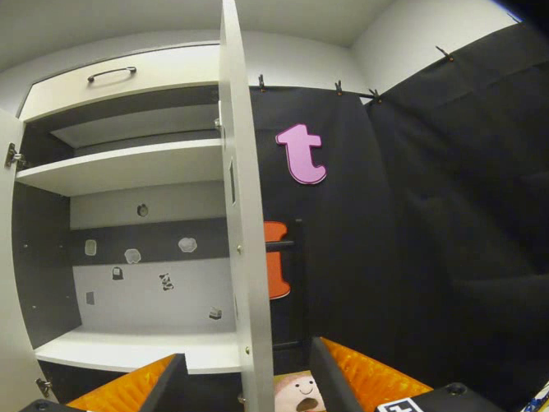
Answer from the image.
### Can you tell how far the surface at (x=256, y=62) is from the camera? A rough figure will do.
about 1407 millimetres

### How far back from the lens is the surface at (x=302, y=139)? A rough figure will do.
about 1002 millimetres

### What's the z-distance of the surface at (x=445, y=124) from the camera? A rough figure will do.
about 764 millimetres

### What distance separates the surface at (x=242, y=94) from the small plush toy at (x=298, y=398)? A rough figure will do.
about 894 millimetres

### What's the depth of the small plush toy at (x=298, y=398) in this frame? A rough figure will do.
about 618 millimetres

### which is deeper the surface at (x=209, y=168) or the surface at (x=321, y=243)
the surface at (x=321, y=243)

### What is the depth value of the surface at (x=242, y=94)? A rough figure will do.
about 200 millimetres

